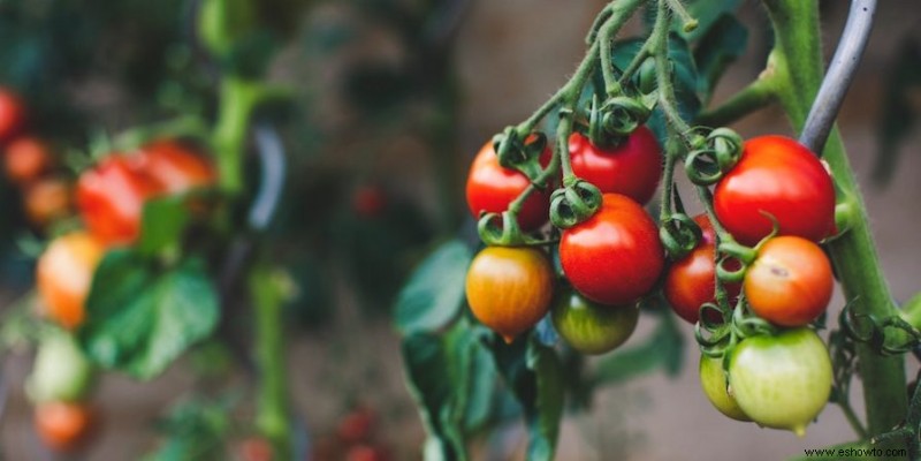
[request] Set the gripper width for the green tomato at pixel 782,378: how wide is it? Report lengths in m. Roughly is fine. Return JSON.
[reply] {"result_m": 0.03}
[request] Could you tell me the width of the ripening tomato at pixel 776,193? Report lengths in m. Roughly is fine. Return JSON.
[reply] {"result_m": 0.04}
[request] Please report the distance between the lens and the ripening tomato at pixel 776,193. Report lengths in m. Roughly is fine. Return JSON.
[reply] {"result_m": 0.45}
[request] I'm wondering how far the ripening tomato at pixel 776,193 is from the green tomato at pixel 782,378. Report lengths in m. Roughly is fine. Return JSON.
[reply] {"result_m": 0.06}
